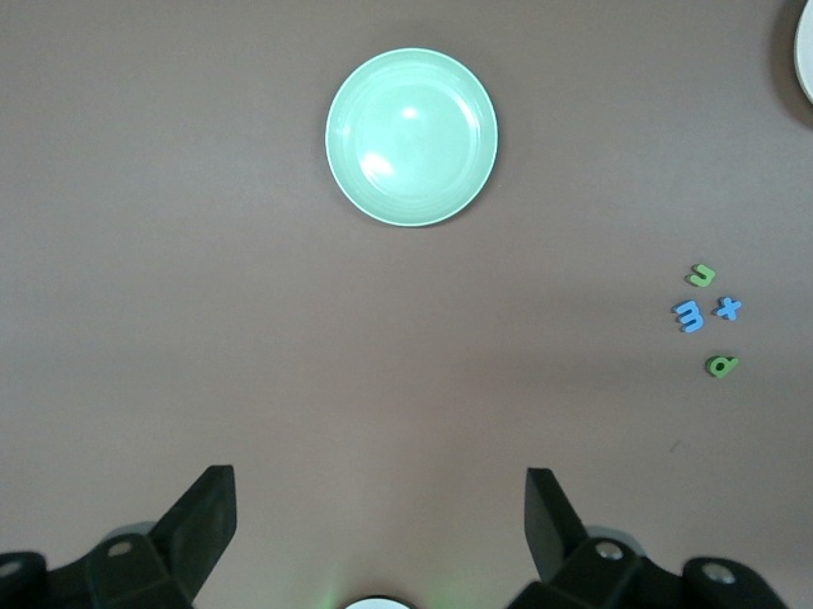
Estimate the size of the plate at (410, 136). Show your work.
Real size ≈ 19.9 cm
Edge pixels: (411, 48), (411, 225)
Size in the image = 225 − 48 = 177 px
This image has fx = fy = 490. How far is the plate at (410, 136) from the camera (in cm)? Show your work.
Depth = focal length × real size / size in the image = 490 × 19.9 / 177 = 55.1 cm
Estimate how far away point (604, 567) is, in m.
0.10
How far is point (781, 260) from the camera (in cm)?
59.6
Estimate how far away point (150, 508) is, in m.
0.70
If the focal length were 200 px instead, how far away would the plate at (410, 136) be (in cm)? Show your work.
Depth = focal length × real size / size in the image = 200 × 19.9 / 177 = 22.5 cm
